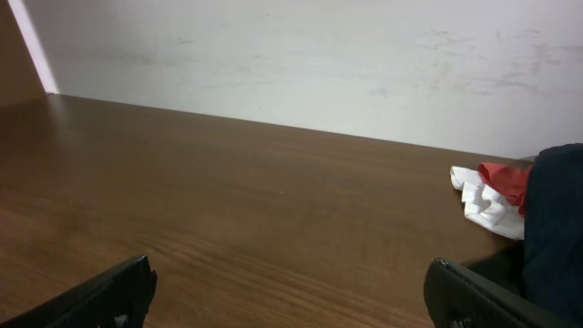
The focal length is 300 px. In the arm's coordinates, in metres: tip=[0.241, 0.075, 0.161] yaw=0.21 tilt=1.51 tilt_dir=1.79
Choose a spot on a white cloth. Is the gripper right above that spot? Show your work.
White cloth: at (488, 210)
Spot straight below the gripper: below the image
Error right in the image: about 0.257 m
Error up in the image: about 0.243 m
Image right, in the arm's axes = (cos(yaw), sin(yaw)) = (cos(0.21), sin(0.21)) = (0.978, 0.208)
Image up, in the arm's axes = (-sin(yaw), cos(yaw)) = (-0.208, 0.978)
Move = error right * image right + error up * image up = 0.257 * (0.978, 0.208) + 0.243 * (-0.208, 0.978) = (0.201, 0.291) m
New position = tip + move = (0.241, 0.075) + (0.201, 0.291) = (0.442, 0.366) m
Distance to move = sqrt(0.201^2 + 0.291^2) = 0.354 m
Lined up (within 0.02 m)? 0.354 >= 0.02, so no
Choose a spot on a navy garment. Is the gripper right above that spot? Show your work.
Navy garment: at (553, 201)
Spot straight below the gripper: below the image
Error right in the image: about 0.289 m
Error up in the image: about 0.200 m
Image right, in the arm's axes = (cos(yaw), sin(yaw)) = (cos(0.21), sin(0.21)) = (0.978, 0.208)
Image up, in the arm's axes = (-sin(yaw), cos(yaw)) = (-0.208, 0.978)
Move = error right * image right + error up * image up = 0.289 * (0.978, 0.208) + 0.200 * (-0.208, 0.978) = (0.241, 0.256) m
New position = tip + move = (0.241, 0.075) + (0.241, 0.256) = (0.482, 0.331) m
Distance to move = sqrt(0.241^2 + 0.256^2) = 0.352 m
Lined up (within 0.02 m)? 0.352 >= 0.02, so no
